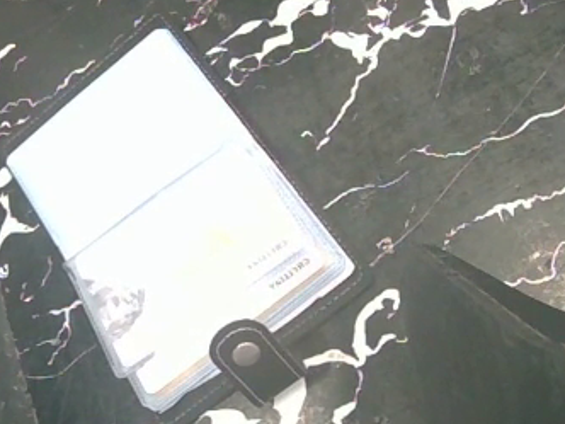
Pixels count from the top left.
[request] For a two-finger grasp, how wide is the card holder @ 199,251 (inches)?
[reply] roughly 3.8 inches
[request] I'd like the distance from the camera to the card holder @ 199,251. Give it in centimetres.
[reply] roughly 29.5 centimetres
